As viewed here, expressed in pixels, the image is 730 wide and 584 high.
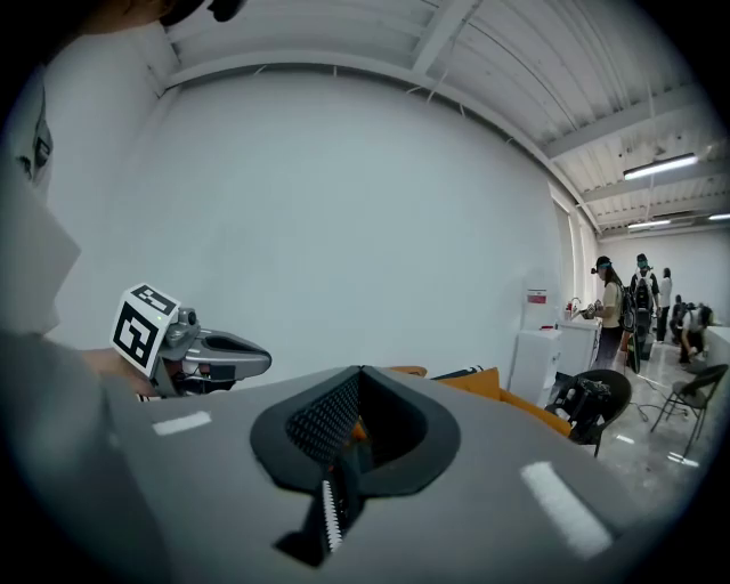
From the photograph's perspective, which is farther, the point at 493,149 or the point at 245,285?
the point at 493,149

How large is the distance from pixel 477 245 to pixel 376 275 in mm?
726

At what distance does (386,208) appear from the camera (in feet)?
2.767

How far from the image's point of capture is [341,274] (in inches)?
31.07

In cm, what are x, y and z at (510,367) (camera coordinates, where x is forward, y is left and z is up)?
(109.4, -120.4, -65.8)

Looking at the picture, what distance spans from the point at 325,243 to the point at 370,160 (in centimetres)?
54.7

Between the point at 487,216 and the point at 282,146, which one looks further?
the point at 487,216

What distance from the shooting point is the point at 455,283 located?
943mm

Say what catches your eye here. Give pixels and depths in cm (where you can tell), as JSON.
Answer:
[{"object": "white cabinet", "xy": [538, 361]}, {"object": "wall", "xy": [342, 207], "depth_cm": 79.0}]

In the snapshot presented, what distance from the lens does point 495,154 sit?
3.621 ft

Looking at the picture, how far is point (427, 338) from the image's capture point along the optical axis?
897 millimetres

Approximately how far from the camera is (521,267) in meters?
1.119

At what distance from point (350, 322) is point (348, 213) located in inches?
20.55

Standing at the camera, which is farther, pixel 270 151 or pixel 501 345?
pixel 501 345

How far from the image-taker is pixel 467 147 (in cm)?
101.2

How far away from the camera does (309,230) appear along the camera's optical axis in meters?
0.754

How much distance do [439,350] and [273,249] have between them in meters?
1.023

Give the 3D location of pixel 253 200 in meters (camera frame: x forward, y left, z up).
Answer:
(0.686, 0.526, 0.420)
